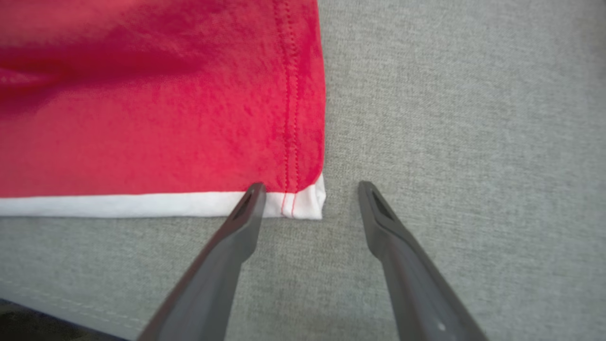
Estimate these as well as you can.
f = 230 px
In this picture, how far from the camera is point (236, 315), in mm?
The depth is 99 mm.
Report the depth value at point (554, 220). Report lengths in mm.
Point (554, 220) sits about 99 mm away.
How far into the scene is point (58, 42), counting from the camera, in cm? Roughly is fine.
I'd estimate 9 cm.
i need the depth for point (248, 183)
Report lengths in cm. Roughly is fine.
About 10 cm from the camera.
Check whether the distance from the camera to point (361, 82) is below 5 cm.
No.
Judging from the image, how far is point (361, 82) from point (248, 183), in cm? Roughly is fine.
Somewhere around 7 cm.
